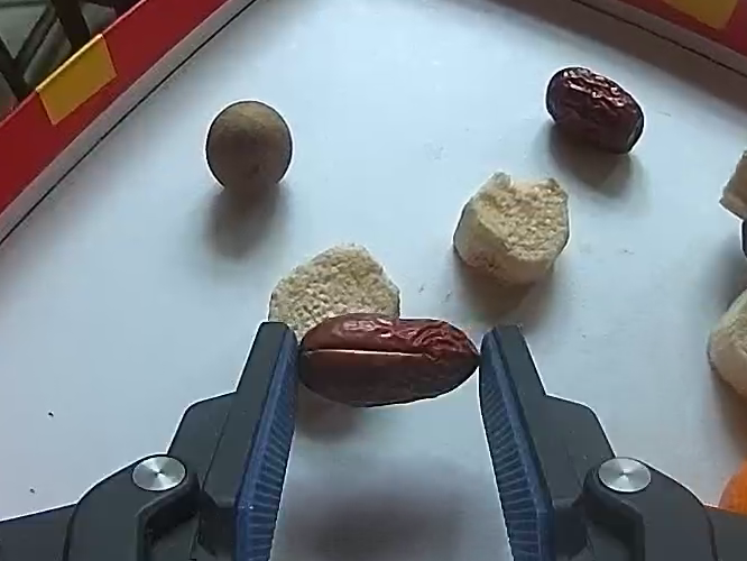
Input: Was the camera aimed too far left to have the round brown rough-skinned fruit at (248,136) centred? Return JSON.
Output: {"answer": "no"}
Input: Would the round brown rough-skinned fruit at (248,136) be in the half of this photo touching the neighbouring image if the neighbour went on the left? Return JSON.
Output: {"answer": "yes"}
